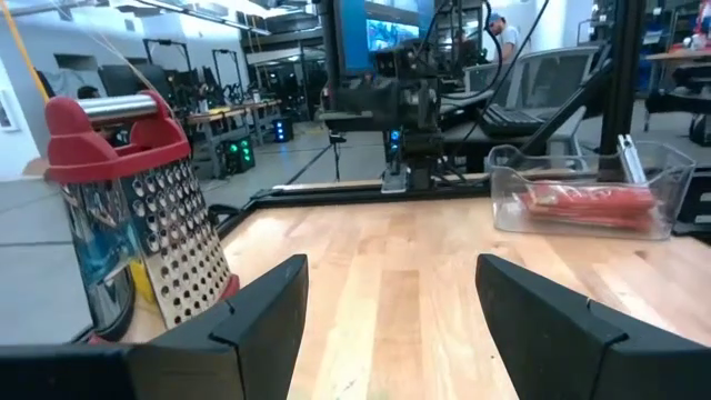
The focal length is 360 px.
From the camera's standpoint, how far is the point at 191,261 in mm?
372

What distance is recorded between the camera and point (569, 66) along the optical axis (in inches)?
63.28

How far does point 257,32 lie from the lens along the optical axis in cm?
551.1

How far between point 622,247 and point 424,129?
0.37 m

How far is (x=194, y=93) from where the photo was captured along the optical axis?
501.6 centimetres

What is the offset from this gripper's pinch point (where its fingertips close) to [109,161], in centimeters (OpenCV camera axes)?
(-22.0, -5.5, 19.1)

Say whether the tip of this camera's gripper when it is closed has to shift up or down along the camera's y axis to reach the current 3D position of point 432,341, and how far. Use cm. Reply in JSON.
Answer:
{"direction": "down", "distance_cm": 11.6}

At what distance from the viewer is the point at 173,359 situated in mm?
43

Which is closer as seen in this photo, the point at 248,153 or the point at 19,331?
the point at 19,331

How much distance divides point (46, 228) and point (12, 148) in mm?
2677

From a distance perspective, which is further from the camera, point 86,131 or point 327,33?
point 327,33

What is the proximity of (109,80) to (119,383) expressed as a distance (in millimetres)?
5492

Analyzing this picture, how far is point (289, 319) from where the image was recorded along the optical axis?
0.09m

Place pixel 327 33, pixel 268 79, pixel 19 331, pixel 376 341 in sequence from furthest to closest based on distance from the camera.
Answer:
pixel 268 79, pixel 19 331, pixel 327 33, pixel 376 341

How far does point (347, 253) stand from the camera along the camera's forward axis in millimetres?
547

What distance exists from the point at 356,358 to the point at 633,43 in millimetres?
677

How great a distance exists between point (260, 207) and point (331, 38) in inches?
25.04

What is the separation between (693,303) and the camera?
1.183 feet

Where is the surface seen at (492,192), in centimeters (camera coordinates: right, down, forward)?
(20.4, -1.7, 54.8)

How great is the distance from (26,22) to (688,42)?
773.8 cm

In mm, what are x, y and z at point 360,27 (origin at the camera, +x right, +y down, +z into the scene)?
(6, -568, 1152)

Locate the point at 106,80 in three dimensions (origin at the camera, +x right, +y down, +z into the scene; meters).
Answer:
(-3.081, -1.506, 4.342)

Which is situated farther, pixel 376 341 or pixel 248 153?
pixel 248 153

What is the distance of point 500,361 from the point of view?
31.8 centimetres

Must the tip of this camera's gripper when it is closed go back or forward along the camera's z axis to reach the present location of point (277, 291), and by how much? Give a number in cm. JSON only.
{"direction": "back", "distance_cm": 3.1}

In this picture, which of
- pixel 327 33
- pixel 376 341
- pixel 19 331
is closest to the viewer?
pixel 376 341

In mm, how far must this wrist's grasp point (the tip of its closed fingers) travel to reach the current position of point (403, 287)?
349
